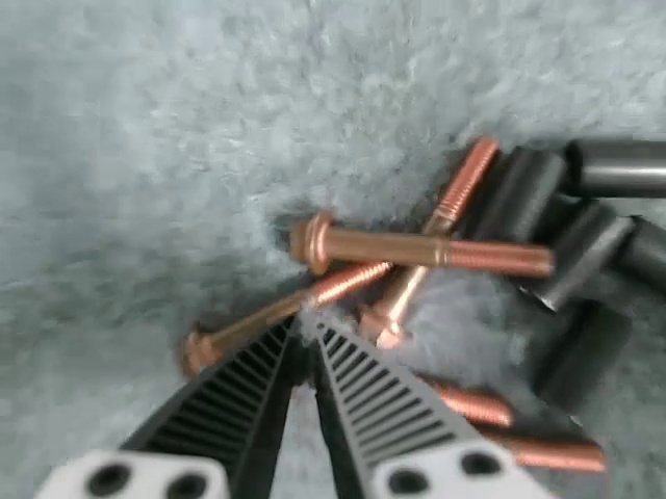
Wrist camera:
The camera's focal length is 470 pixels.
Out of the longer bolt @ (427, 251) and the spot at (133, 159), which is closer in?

The longer bolt @ (427, 251)

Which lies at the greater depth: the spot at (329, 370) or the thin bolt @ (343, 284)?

The thin bolt @ (343, 284)

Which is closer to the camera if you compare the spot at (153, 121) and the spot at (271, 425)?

The spot at (271, 425)

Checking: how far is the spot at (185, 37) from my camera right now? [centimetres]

Roughly 17.5 cm

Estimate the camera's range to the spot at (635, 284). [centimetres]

Roughly 15.3 cm

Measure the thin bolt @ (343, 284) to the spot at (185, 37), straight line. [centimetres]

Roughly 11.0 cm

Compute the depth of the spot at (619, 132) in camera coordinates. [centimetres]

Roughly 15.7 cm

